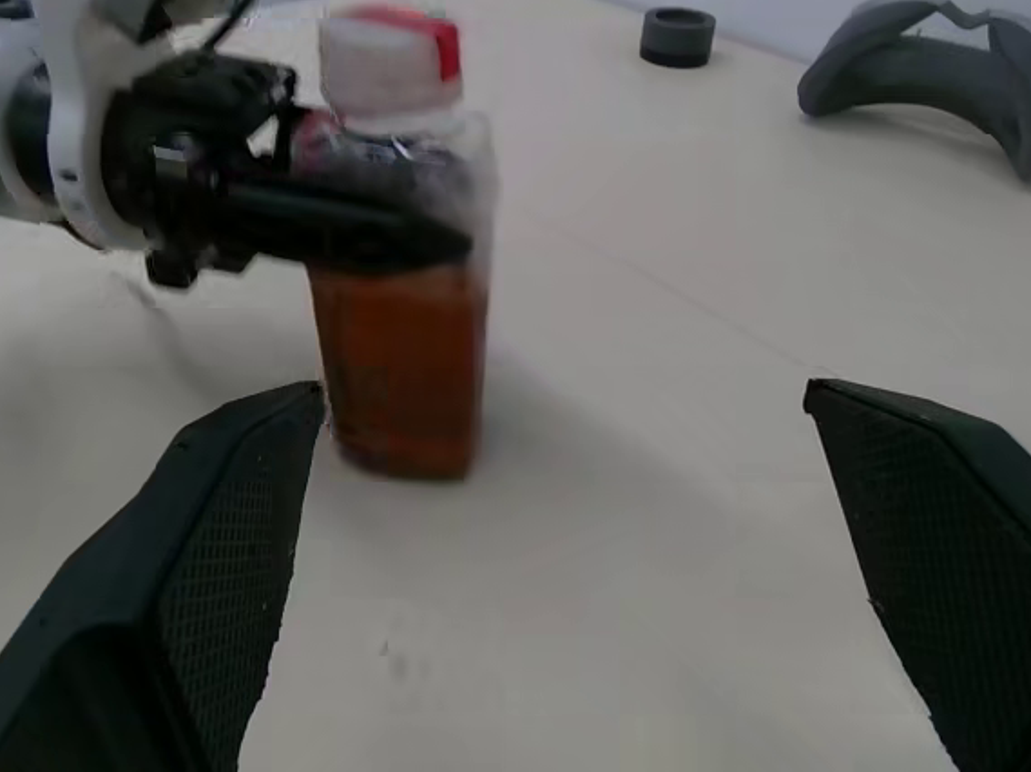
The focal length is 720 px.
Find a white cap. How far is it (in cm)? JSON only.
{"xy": [388, 57], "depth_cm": 18.3}
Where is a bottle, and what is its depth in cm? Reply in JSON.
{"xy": [401, 337], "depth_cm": 22.8}
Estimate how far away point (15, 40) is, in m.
0.22
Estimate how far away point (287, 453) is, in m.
0.09
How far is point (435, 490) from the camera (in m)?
0.26
